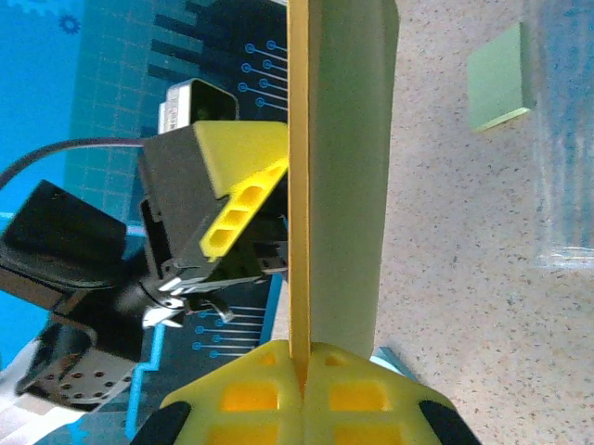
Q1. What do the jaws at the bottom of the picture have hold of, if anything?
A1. They appear to be gripping a long, flat object with a yellowish edge and a grey-green side.

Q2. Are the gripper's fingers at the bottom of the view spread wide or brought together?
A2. Closed, or nearly so

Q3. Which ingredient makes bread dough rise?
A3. Yeast

Q4. distance camera the surface at column 347, row 262
A4. Approximately 133 mm.

Q5. depth check: the spot at column 499, row 88 beyond the spot at column 561, row 139?
A5. Yes.

Q6. Along the camera's optical axis, how much farther is the surface at column 429, row 367 than the surface at column 322, row 158?
A6. Approximately 232 mm.

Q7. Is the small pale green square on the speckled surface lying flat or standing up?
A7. It is lying flat on the speckled surface.

